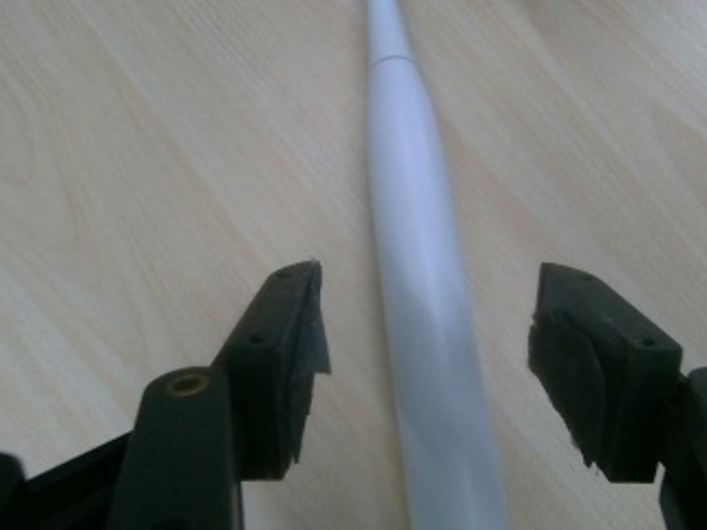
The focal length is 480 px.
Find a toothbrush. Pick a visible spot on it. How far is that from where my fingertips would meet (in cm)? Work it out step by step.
Where the fingertips would meet: pixel (421, 292), depth ≈ 11.2 cm
Toothbrush: pixel (447, 442), depth ≈ 13.1 cm
Ahead = object depth - fingertip depth = 13.1 - 11.2 = 1.9 cm
Right of the fingertips ≈ 0.9 cm
Down from the fingertips ≈ 4.2 cm
Straight-line distance = sqrt(ahead^2 + right^2 + down^2) = sqrt(1.9^2 + 0.9^2 + 4.2^2) = 4.7 cm
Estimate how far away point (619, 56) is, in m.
0.182
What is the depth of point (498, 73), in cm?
17.8
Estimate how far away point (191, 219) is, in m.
0.162
